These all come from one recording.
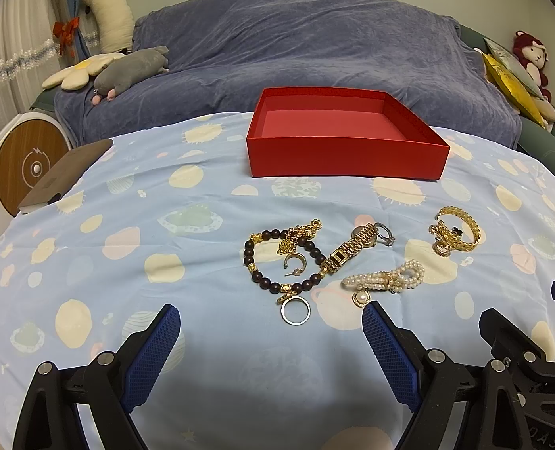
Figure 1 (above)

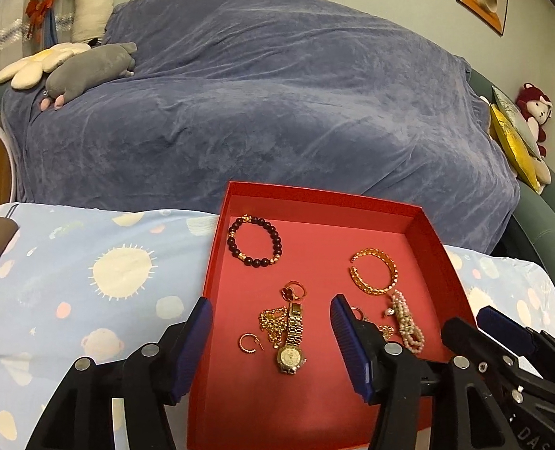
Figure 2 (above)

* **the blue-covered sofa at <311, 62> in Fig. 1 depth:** 85.3 cm
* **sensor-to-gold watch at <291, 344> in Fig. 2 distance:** 18.1 cm
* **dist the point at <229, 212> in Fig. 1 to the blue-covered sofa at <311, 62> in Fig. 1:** 93.0 cm
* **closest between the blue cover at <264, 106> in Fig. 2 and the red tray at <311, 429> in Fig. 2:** the red tray
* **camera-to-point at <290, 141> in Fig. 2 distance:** 62.6 cm
